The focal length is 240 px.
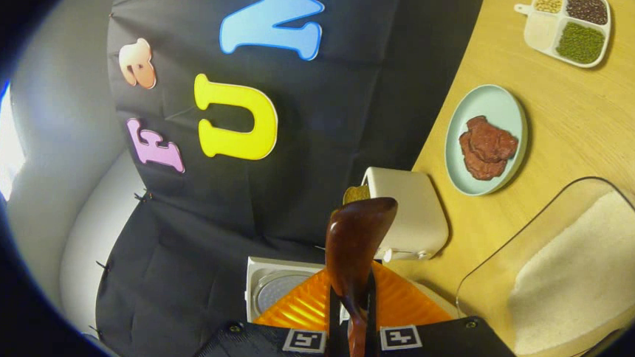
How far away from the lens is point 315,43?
0.51m

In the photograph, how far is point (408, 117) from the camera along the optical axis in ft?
2.04

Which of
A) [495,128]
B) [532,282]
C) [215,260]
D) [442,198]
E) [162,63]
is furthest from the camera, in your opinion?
[215,260]

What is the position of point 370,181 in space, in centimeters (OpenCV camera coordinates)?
(11.1, 0.9, 49.4)

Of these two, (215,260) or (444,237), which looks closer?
(444,237)

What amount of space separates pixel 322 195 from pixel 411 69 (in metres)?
0.59

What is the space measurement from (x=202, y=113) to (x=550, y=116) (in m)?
0.92

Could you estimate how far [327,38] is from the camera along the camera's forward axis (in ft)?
1.64

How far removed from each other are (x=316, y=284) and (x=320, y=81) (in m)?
0.60

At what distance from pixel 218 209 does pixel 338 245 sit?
1137mm

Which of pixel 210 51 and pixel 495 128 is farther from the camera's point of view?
pixel 210 51

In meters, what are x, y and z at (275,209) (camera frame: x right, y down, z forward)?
(-0.184, 0.150, 1.003)

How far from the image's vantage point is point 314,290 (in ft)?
0.33

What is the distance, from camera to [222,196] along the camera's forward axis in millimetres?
1019

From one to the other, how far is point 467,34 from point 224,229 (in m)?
1.34

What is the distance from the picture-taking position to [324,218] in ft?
3.27

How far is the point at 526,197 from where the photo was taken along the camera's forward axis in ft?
0.77

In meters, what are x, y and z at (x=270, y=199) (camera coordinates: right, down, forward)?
(-0.195, 0.099, 0.967)

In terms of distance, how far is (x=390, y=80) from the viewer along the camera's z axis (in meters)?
0.55

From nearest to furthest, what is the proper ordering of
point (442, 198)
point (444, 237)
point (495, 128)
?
1. point (495, 128)
2. point (444, 237)
3. point (442, 198)

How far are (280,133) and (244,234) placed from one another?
694 millimetres

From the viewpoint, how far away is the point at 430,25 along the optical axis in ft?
1.33

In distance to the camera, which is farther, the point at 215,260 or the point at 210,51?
the point at 215,260
